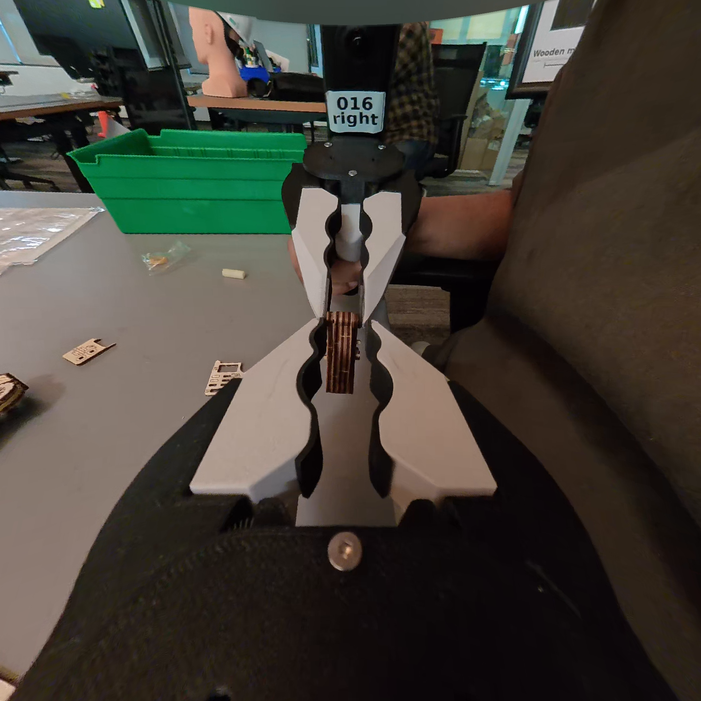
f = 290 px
Query: The point at x=674, y=13 closer than the point at x=611, y=695?
Result: No.
Query: The point at x=668, y=125 closer than the point at x=472, y=579?
Result: No.
Query: The point at x=322, y=106 closer than the point at x=590, y=283?
Result: No.
Query: Give the depth of the point at x=506, y=324 relative to the camera. Use a full sentence.
Result: The point at x=506, y=324 has a depth from the camera of 24.4 cm.
Query: Any idea how far the point at x=611, y=695 is from the point at x=674, y=13? Use a full sentence.
Result: The vector from the point at x=611, y=695 to the point at x=674, y=13 has a length of 24.9 cm.
Query: Not the pixel distance, the real one: how far is the point at x=668, y=125 from the point at x=322, y=106? Use a full sentence.
Result: A straight line from the point at x=668, y=125 to the point at x=322, y=106 would be 153.1 cm long.
